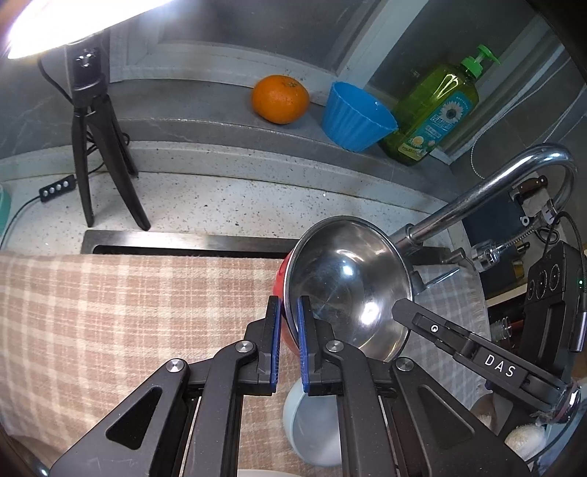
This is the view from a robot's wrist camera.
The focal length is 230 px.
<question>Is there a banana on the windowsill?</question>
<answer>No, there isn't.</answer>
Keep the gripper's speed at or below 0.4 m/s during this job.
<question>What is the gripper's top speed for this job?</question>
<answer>The gripper's top speed is 0.4 m/s.</answer>
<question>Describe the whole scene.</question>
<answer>A black gripper is at a shiny metal bowl with a red outside, above a checked cloth on a speckled counter. Behind it, an orange, a blue cup-like container and a green pump bottle stand on a ledge by the window. A black tripod is on the left, and a metal faucet and a black robot arm are on the right.</answer>
<question>Checking: how far is the red-skinned steel bowl near column 348, row 286 from my camera right now? No need to be exact.</question>
<answer>~0.18 meters.</answer>
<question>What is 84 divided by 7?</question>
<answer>It is 12.</answer>
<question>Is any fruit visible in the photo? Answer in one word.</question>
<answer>Yes</answer>
